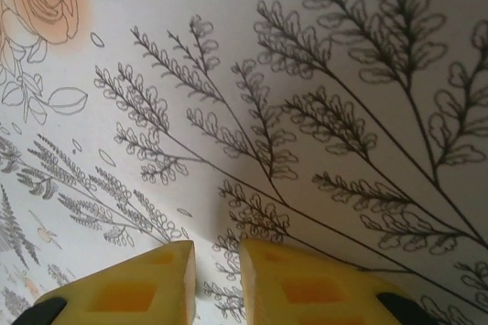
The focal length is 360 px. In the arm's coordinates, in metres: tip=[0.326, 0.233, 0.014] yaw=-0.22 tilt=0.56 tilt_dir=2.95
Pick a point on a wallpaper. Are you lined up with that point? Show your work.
Wallpaper: at (218, 73)
Going straight down, the gripper lands at: (226, 248)
Offset right in the image ≈ -0.002 m
Offset up in the image ≈ 0.049 m
Image right, in the arm's axes = (cos(yaw), sin(yaw)) = (cos(-0.22), sin(-0.22)) = (0.976, -0.218)
Image up, in the arm's axes = (-sin(yaw), cos(yaw)) = (0.218, 0.976)
Move = offset right × image right + offset up × image up = -0.002 × (0.976, -0.218) + 0.049 × (0.218, 0.976) = (0.009, 0.048) m
Goal = tip + move = (0.326, 0.233) + (0.009, 0.048) = (0.335, 0.281) m
Distance to move = √(0.009² + 0.048²) = 0.049 m
Lined up (within 0.02 m)? 0.049 ≥ 0.02, so no
